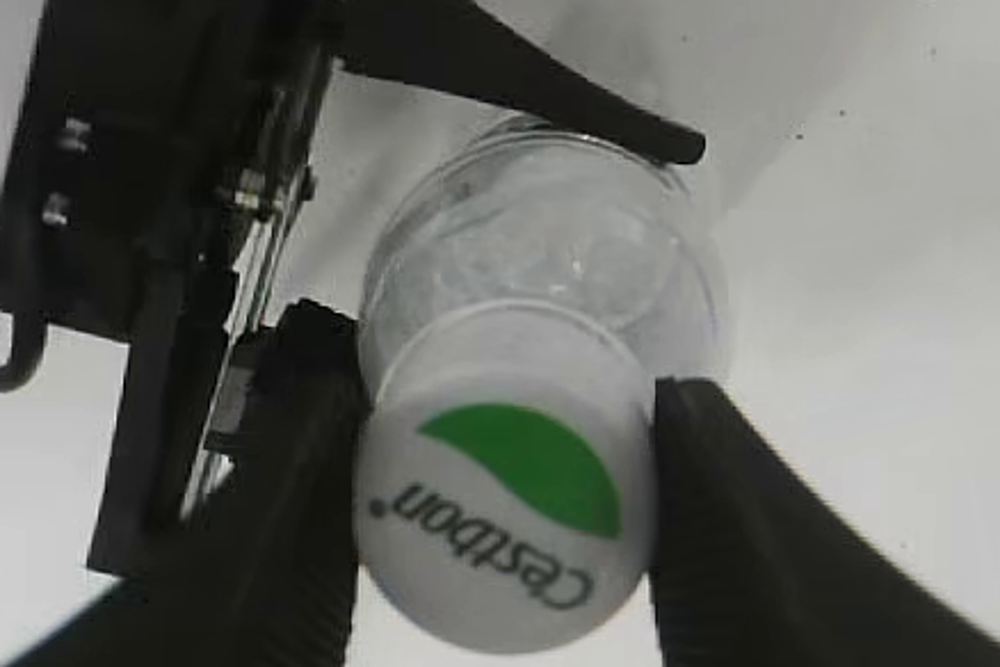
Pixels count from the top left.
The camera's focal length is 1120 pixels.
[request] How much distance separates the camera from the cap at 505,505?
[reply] 10.9 centimeters.
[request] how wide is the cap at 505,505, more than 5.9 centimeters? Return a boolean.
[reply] False
